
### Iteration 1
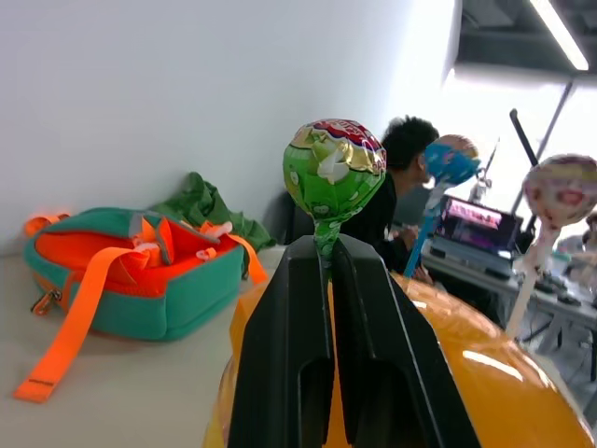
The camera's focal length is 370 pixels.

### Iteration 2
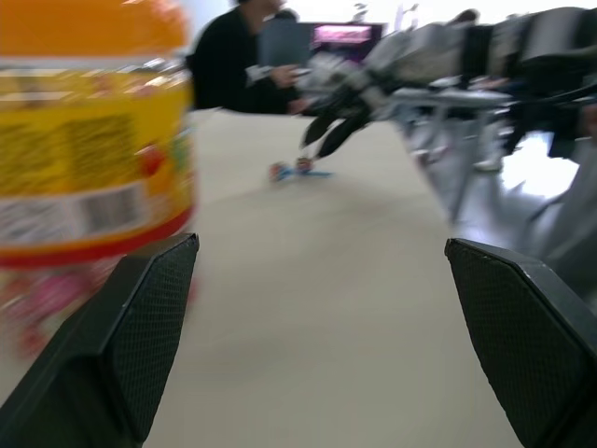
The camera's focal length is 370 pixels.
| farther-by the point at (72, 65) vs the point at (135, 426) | 79 millimetres |
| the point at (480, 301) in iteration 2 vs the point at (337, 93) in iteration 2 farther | the point at (337, 93) in iteration 2 |
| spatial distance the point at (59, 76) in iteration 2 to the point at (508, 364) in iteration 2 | 173 millimetres |
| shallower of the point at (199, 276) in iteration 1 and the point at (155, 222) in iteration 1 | the point at (199, 276) in iteration 1 |
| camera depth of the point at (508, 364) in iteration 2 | 72 millimetres |
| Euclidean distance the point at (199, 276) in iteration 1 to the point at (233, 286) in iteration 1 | 76 millimetres |
